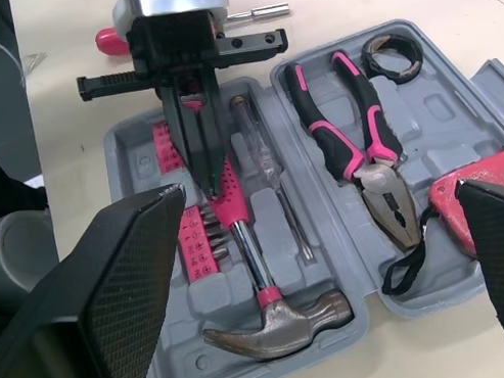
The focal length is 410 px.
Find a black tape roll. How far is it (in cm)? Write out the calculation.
Pixel: (406, 46)
Edges: (363, 50), (421, 64)
Size in pixels = sqrt((421 - 363)^2 + (64 - 50)^2) = 60 px
True size: about 4.3 cm
Depth = focal length * true size / size in pixels = 410 * 4.3 / 60 = 29.4 cm
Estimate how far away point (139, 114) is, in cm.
29.8
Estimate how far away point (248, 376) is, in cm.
19.5
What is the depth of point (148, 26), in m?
0.206
